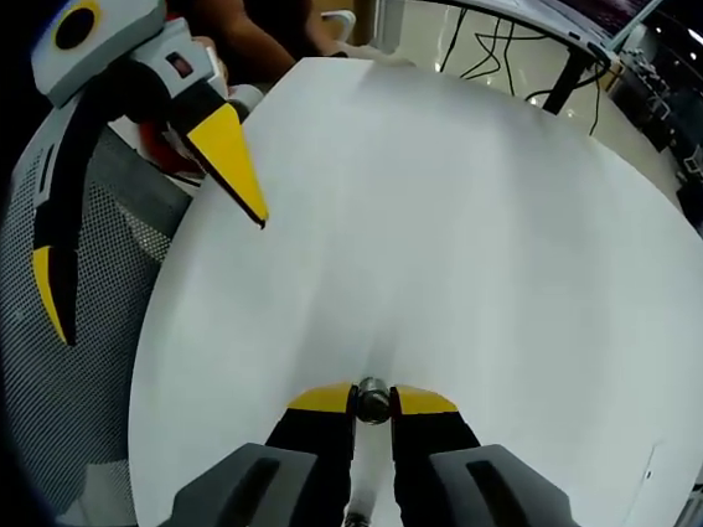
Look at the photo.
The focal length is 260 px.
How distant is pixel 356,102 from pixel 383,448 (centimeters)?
30.7cm.

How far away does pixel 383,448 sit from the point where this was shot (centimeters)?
13.0cm.

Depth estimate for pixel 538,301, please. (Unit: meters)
0.160m.

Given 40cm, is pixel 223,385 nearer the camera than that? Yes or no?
Yes.

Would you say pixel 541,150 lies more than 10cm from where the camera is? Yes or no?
Yes.

